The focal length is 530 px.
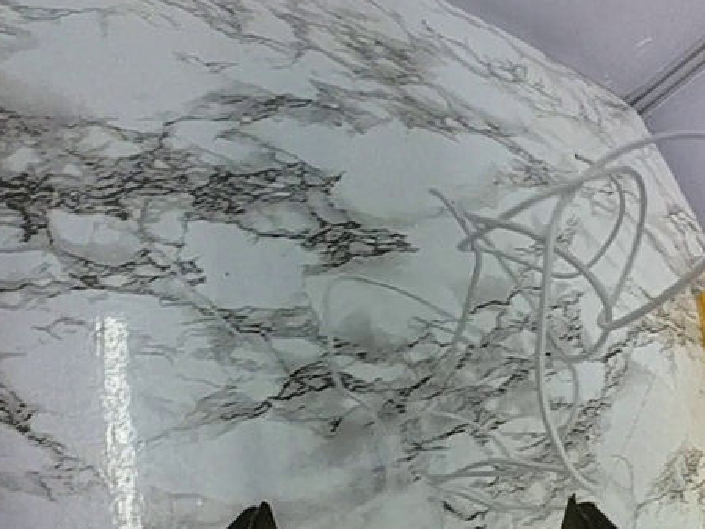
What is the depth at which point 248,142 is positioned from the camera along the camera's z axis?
0.26 metres

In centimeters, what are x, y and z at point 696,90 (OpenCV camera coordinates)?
(53.3, -27.7, 67.7)

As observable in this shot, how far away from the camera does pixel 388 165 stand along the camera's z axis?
31.2 centimetres

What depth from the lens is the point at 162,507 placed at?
16.1cm

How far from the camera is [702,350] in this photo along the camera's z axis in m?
0.43

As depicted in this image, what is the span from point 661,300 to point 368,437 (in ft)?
1.06

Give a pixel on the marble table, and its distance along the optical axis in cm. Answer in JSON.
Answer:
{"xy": [140, 154], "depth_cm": 22.5}

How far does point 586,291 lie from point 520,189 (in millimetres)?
92

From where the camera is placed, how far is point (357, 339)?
0.24 m

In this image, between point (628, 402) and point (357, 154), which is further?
point (628, 402)

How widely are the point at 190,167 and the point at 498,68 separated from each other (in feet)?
1.17

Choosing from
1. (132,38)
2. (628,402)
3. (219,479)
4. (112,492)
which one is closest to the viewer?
(112,492)

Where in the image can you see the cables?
(570,266)

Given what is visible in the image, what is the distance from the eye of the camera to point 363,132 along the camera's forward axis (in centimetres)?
31.5

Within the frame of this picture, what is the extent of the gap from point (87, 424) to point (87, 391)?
1.2cm

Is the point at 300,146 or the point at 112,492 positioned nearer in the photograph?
the point at 112,492

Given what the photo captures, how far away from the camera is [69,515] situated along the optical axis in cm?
14.3

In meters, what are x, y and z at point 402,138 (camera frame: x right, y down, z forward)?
(0.032, -0.081, 0.334)

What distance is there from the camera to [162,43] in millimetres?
264
